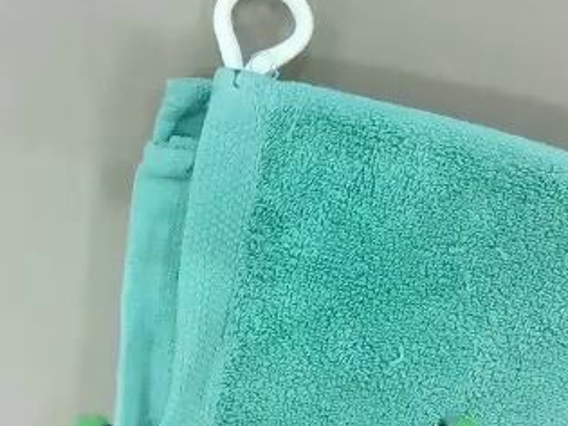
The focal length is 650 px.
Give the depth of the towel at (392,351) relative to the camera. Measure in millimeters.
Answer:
196 millimetres
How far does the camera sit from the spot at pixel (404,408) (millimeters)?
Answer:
203 millimetres
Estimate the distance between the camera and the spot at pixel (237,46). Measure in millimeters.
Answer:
184 millimetres
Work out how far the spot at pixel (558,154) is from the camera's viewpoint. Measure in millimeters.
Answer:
185 millimetres
